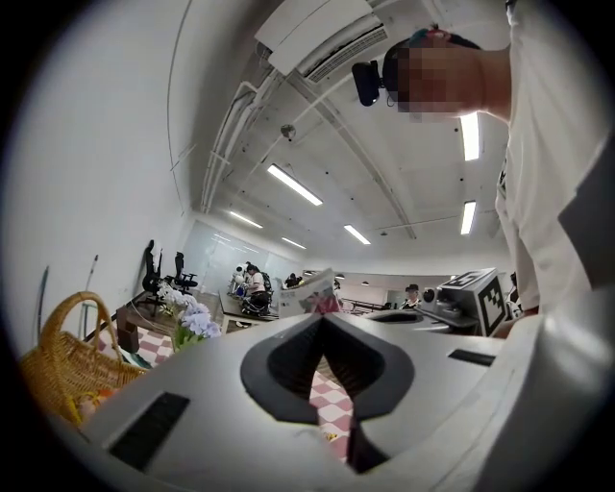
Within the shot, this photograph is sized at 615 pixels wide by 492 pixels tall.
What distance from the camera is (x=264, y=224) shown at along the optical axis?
5.394 m

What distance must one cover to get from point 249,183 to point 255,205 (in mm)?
1113

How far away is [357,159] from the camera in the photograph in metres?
2.213

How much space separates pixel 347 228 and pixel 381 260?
203.5 centimetres

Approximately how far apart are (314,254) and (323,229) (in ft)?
4.010

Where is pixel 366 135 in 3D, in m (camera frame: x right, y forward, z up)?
(0.743, 1.842, 1.614)

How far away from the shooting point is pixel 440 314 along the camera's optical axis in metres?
0.127

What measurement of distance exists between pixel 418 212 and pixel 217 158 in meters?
4.362

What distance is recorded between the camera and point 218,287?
4.091 meters

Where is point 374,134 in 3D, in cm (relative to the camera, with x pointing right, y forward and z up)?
(84.6, 178.9, 160.5)

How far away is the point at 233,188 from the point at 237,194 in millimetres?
259

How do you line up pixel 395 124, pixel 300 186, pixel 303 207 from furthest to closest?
pixel 303 207, pixel 300 186, pixel 395 124

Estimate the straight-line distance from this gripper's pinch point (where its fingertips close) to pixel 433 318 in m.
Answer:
0.133

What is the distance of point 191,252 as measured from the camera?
143.74 inches

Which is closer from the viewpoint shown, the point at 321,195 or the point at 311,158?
the point at 311,158

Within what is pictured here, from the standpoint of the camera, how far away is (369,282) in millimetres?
4962

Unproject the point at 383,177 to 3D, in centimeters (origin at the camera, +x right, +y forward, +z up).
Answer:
(128.2, 252.8, 124.7)

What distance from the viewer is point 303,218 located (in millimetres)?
5141

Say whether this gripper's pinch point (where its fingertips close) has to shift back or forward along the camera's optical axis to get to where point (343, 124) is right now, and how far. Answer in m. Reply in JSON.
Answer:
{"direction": "forward", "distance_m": 1.473}

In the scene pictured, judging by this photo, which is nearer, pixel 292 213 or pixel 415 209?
pixel 415 209

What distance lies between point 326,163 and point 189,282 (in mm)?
4067

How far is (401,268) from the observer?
4118mm

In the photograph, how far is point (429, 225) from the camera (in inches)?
136.87

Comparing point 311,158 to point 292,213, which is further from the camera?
point 292,213

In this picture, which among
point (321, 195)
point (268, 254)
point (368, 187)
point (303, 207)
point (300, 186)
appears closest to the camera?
point (300, 186)

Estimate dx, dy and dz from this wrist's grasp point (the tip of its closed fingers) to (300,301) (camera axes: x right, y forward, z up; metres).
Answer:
(-0.026, 0.038, -0.010)

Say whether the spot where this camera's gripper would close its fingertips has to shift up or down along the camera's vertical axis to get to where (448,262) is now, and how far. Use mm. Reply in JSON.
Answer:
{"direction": "down", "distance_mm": 534}
